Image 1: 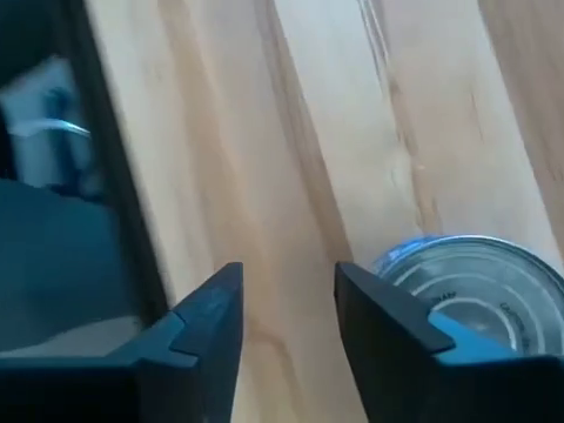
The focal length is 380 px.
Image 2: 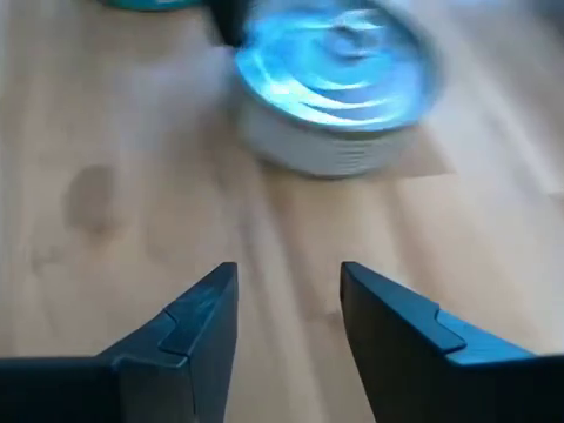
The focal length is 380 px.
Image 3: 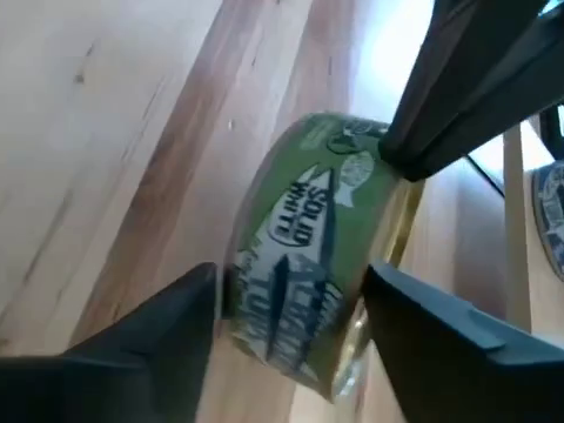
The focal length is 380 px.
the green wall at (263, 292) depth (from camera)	9 centimetres
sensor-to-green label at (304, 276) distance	9 centimetres
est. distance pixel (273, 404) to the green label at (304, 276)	8 centimetres
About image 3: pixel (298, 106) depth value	18 centimetres
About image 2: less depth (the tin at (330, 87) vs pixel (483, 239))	the tin at (330, 87)
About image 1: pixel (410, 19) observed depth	18 centimetres
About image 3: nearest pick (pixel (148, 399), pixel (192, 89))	pixel (148, 399)
